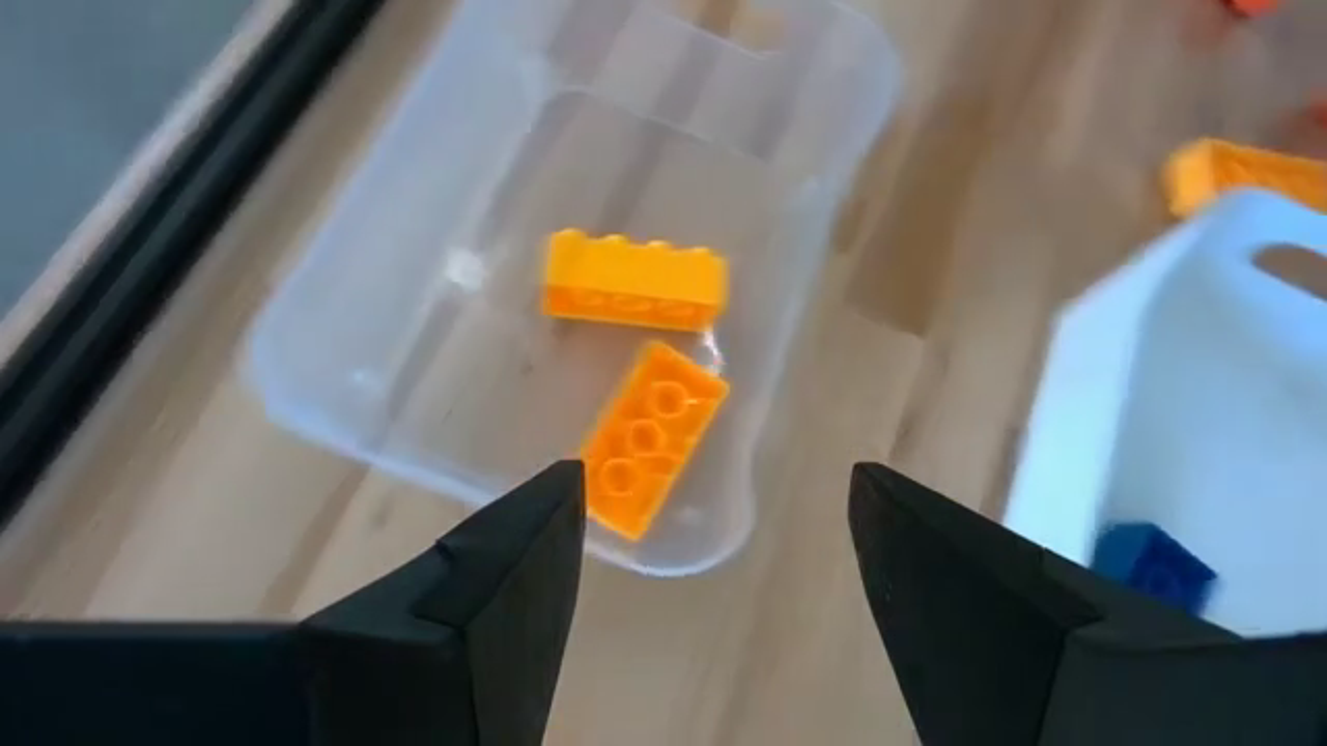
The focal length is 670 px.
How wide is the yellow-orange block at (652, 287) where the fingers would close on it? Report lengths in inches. approx. 1.2in
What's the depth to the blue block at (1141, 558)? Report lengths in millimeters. approx. 248mm
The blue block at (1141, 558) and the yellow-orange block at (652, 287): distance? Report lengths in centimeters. approx. 20.8cm
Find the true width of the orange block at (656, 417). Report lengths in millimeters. approx. 34mm
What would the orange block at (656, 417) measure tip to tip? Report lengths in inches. approx. 2.5in
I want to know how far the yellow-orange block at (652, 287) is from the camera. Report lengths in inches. approx. 9.5in
